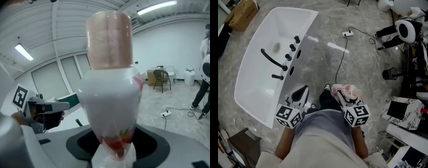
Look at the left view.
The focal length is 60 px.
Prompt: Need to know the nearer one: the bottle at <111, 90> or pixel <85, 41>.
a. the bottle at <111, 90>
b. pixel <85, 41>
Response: a

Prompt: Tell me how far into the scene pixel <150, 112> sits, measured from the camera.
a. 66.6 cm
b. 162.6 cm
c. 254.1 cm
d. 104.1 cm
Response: d

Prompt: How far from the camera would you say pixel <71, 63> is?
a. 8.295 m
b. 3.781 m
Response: b

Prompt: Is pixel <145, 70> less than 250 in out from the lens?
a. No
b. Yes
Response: b

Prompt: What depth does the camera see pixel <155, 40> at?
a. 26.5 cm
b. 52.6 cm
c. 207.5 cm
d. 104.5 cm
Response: c

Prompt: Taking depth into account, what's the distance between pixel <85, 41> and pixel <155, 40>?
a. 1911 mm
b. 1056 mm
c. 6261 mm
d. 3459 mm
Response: d

